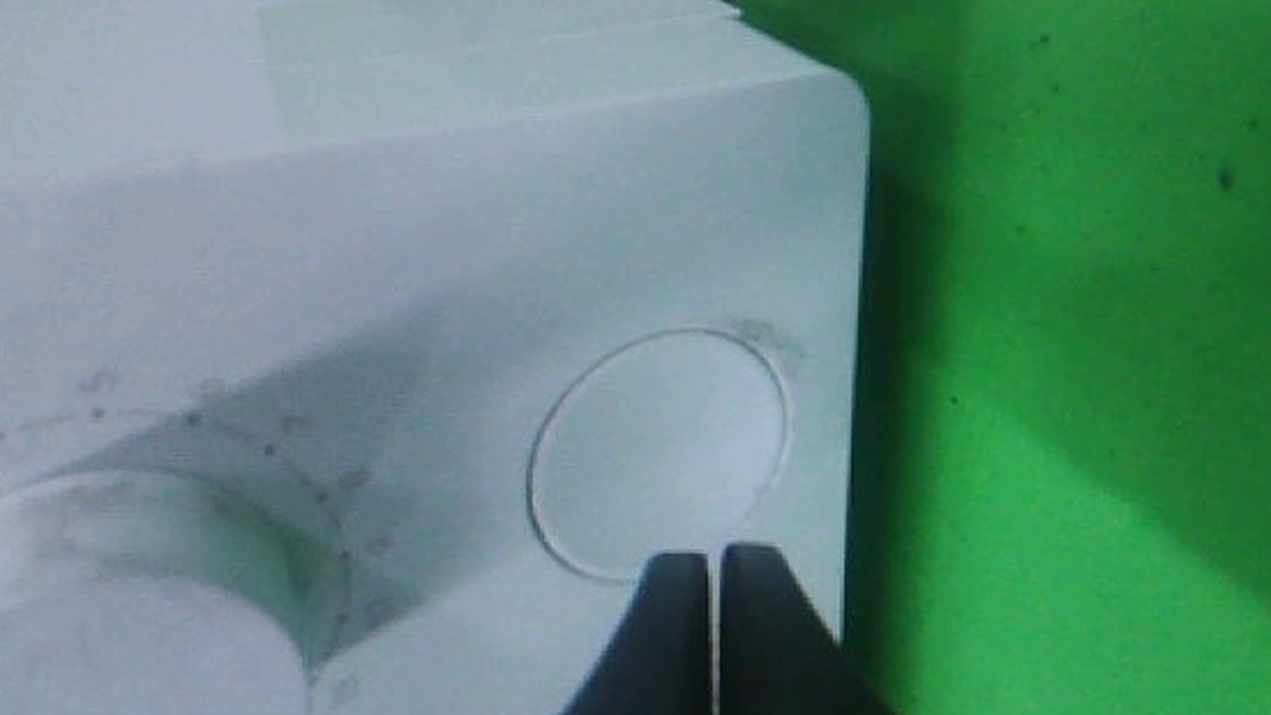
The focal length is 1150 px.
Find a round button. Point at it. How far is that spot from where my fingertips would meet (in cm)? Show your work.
Where the fingertips would meet: at (692, 632), depth ~ 12.0 cm
Round button: at (656, 453), depth ~ 13.7 cm
Ahead = object depth - fingertip depth = 13.7 - 12.0 = 1.7 cm
Right of the fingertips ~ -0.4 cm
Down from the fingertips ~ -1.7 cm
Total distance = sqrt(ahead**2 + right**2 + down**2) = sqrt(1.7**2 + (-0.4)**2 + (-1.7)**2) = 2.4 cm
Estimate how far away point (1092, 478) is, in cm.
13.1
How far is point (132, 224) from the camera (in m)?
0.104
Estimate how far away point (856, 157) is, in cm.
13.3
